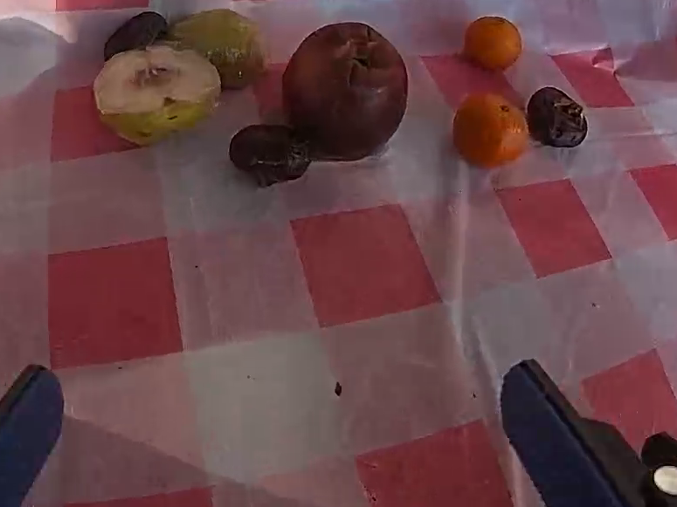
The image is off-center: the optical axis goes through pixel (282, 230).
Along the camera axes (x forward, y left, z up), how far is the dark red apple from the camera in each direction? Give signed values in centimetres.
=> 23.9, -2.9, 6.4
